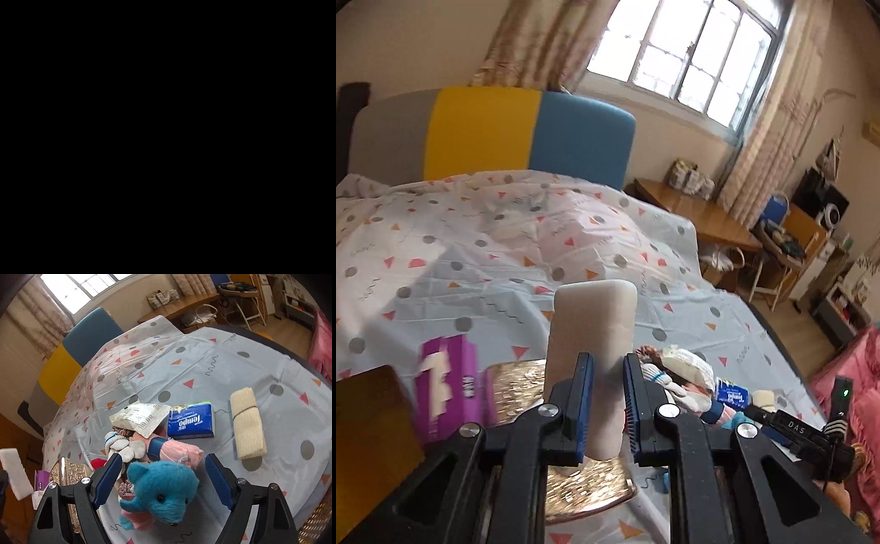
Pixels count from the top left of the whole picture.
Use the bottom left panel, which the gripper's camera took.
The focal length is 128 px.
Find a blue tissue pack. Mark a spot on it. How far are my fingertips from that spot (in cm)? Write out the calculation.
Where the fingertips would meet: at (164, 454), depth ≈ 12.9 cm
Blue tissue pack: at (190, 421), depth ≈ 18.7 cm
Forward = object depth − fingertip depth = 18.7 − 12.9 = 5.8 cm
Right of the fingertips ≈ 4.0 cm
Down from the fingertips ≈ -3.3 cm
Straight-line distance = √(forward² + right² + down²) = √(5.8² + 4.0² + (-3.3)²) = 7.8 cm
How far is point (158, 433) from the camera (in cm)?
23.9
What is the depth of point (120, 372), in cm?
38.1
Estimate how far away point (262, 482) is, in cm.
11.6
